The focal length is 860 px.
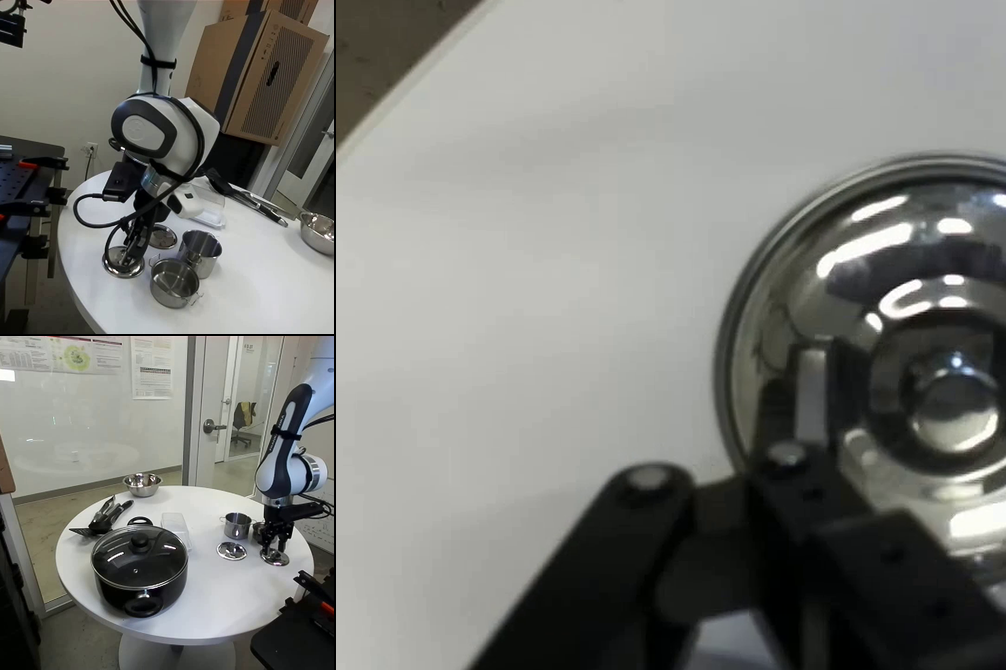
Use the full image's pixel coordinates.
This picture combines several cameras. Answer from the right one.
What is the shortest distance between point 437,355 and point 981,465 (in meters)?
0.12

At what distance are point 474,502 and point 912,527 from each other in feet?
0.42

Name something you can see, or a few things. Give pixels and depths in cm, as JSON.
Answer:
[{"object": "lid", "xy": [941, 237], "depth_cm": 17.3}]

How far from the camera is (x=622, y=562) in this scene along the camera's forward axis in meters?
0.10

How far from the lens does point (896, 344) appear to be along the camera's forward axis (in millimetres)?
173

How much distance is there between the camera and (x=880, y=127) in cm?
17.4

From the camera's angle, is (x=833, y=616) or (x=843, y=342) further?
(x=843, y=342)

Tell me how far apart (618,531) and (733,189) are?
93mm

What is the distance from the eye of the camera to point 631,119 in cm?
18.5

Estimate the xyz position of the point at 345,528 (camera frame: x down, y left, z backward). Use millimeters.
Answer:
(43, 72, -212)

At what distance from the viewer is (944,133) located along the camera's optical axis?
0.561 ft

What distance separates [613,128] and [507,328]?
0.162ft

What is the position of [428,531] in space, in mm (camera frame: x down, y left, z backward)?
(44, 53, -208)

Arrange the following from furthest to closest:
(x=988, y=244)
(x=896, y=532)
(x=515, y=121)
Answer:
(x=515, y=121), (x=988, y=244), (x=896, y=532)

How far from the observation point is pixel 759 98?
0.18 metres

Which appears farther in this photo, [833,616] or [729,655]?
[729,655]

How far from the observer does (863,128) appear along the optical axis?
0.17m

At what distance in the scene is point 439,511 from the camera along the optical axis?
0.21 m
